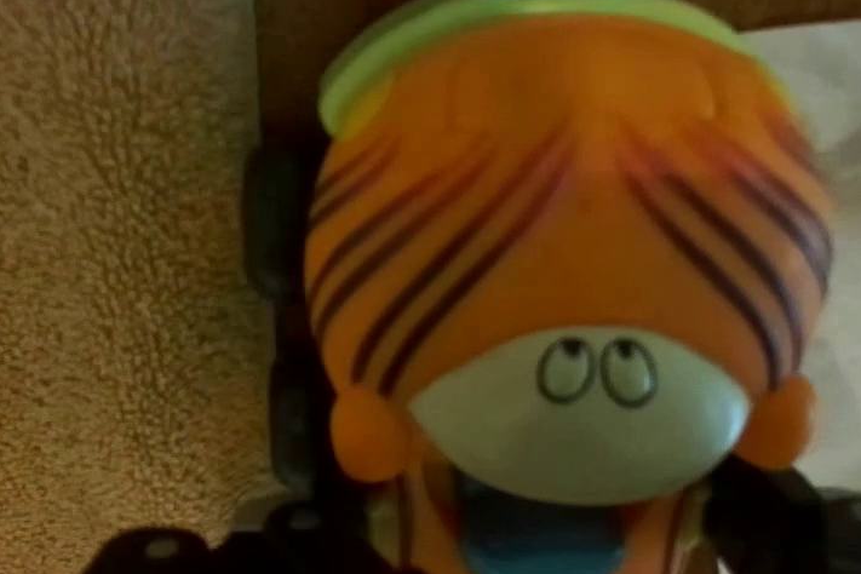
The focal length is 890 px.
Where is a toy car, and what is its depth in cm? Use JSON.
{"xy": [538, 248], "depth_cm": 11.7}
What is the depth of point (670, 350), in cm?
11.8
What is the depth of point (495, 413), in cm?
12.0
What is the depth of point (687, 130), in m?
0.117
